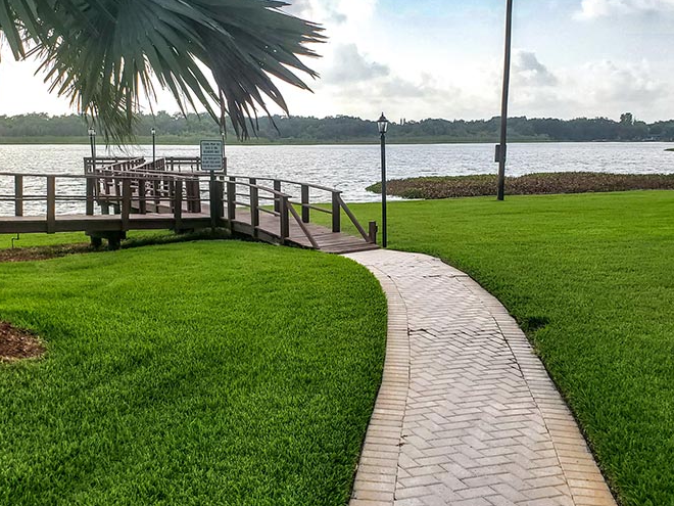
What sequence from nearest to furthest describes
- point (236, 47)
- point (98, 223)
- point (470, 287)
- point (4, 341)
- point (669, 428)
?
point (236, 47), point (669, 428), point (4, 341), point (470, 287), point (98, 223)

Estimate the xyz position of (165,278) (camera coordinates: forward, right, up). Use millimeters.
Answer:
(9859, -2383, -356)

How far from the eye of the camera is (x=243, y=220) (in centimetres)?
1686

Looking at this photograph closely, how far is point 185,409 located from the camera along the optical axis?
201 inches

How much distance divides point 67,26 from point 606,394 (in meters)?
4.64

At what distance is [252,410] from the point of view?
5.10 meters

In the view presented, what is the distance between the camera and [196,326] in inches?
281

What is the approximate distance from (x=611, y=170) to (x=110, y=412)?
204 ft

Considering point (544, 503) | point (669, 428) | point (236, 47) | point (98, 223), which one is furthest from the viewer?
point (98, 223)

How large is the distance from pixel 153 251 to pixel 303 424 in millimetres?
9109

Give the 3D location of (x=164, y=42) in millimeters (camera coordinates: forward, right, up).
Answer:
(3168, -769, 940)

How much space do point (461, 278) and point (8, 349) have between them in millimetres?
6541

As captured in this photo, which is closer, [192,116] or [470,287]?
[192,116]

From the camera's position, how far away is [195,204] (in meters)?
18.3

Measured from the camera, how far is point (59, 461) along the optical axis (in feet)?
14.1

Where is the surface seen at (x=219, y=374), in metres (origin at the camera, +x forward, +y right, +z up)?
(5.83, -0.97, -1.00)

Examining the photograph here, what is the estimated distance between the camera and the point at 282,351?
6.47 m

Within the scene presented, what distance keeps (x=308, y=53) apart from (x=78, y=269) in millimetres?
9342

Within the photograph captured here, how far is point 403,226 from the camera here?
59.2ft

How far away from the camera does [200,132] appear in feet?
14.4

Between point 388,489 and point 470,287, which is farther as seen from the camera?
point 470,287

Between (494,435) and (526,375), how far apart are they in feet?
4.80

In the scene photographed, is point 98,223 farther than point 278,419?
Yes
